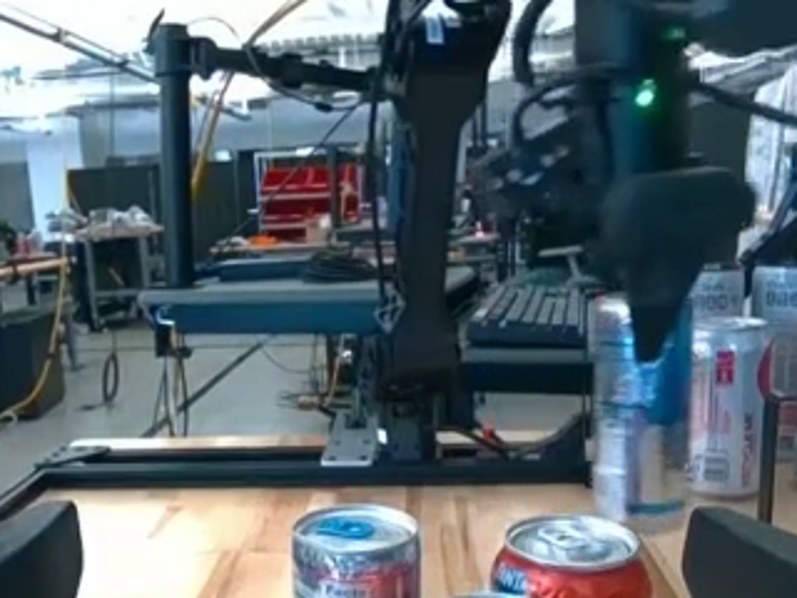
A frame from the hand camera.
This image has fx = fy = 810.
Measured along the approach axis, the fingertips are short of the free can at pixel 641,389 by 13 inches.
The distance from the camera to the silver can at pixel 352,541 is 13 inches.
In this camera frame, the fingers aim at the silver can at pixel 352,541 once they move down.
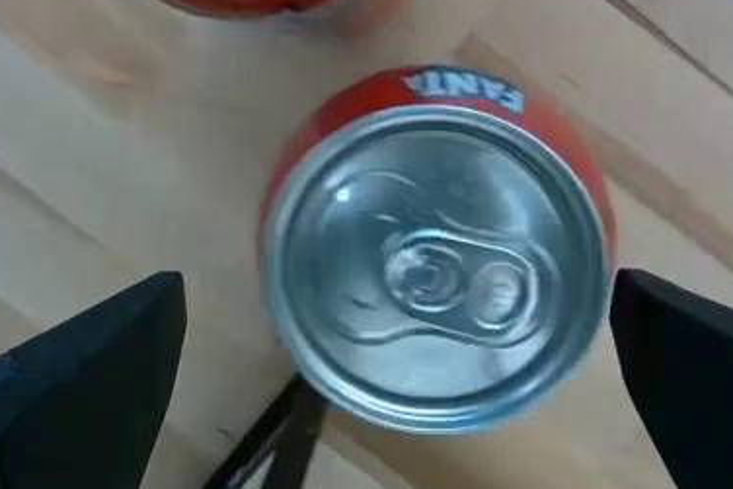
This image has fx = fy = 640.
The distance from the camera to the red canned beverage at pixel 437,236 is 4 inches.
In this camera frame, the fingers aim at the red canned beverage at pixel 437,236 once they move up.
